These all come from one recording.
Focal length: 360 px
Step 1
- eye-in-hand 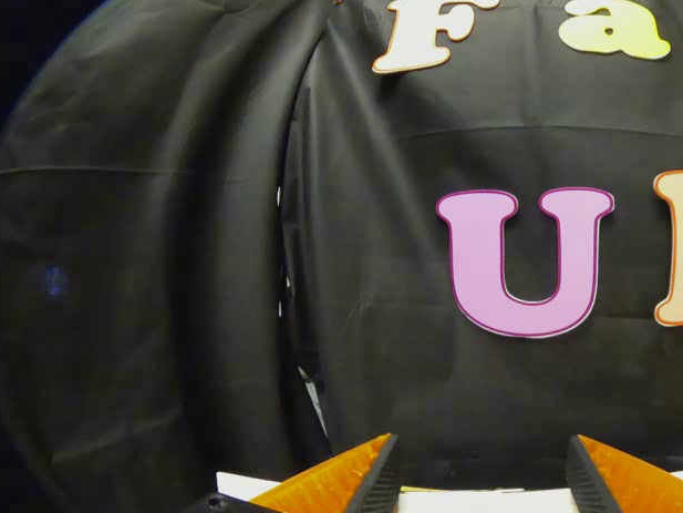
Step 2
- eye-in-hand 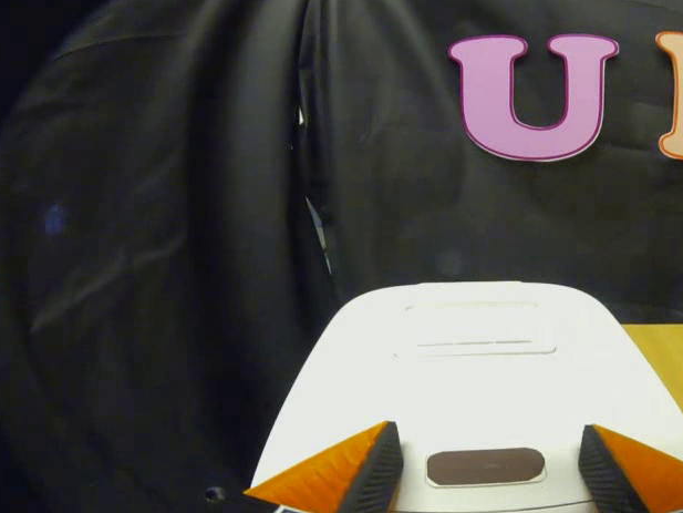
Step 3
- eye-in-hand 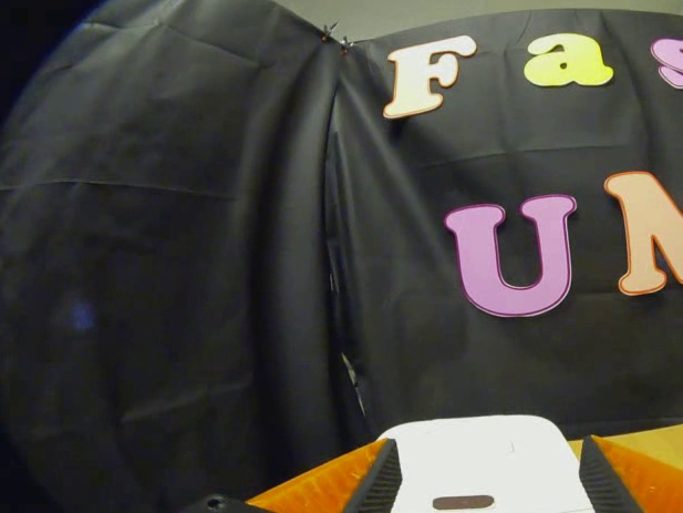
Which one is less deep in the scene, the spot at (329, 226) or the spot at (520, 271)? The spot at (520, 271).
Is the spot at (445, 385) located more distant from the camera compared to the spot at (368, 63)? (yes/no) No.
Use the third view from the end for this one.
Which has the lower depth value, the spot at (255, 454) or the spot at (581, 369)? The spot at (581, 369).
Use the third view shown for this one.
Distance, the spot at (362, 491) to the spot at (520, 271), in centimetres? 70.1 centimeters.
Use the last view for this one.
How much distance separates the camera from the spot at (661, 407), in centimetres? 45.6 centimeters.
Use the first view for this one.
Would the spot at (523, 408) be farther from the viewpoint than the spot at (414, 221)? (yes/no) No.
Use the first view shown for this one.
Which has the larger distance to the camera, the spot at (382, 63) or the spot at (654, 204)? The spot at (382, 63).
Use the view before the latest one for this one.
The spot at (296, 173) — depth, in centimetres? 69.4 centimeters.
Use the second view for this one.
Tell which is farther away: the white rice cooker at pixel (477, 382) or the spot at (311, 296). The spot at (311, 296).
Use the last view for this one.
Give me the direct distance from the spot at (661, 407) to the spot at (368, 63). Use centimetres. 140.0 centimeters.
